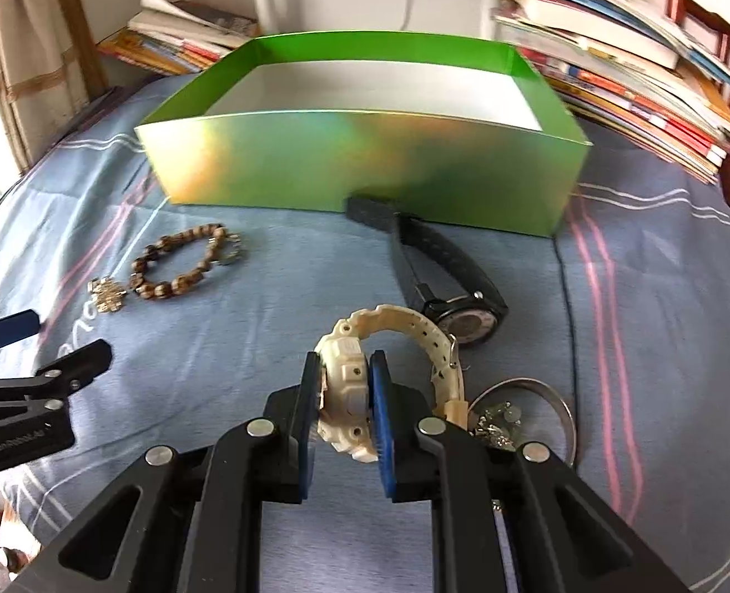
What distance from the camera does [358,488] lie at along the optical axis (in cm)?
12.4

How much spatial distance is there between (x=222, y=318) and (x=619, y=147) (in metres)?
0.379

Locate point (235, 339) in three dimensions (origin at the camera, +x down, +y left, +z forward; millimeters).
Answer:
(22, 65, 164)

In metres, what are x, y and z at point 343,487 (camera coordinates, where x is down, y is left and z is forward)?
(0.078, 0.008, 0.124)

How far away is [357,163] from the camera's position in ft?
0.573

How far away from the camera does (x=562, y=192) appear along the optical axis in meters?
0.163

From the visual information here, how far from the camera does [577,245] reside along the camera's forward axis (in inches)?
7.46

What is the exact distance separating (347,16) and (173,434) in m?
0.610

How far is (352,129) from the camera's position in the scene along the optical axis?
15.6cm

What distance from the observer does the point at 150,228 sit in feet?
0.698

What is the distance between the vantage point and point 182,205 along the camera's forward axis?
224 mm

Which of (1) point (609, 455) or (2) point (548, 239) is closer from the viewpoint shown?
(1) point (609, 455)

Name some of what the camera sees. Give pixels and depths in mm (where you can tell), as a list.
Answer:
- silver bangle (556, 402)
- cream-white watch (353, 391): 108 mm
- box (363, 158): 171 mm
- blue bedsheet (658, 303)
- black watch (441, 276): 182 mm

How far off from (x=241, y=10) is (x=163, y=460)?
0.679 metres

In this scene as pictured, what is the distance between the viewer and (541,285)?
17.6 centimetres

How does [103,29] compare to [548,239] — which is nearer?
[548,239]

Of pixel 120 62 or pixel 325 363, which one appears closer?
pixel 325 363

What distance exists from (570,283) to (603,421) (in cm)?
8.2
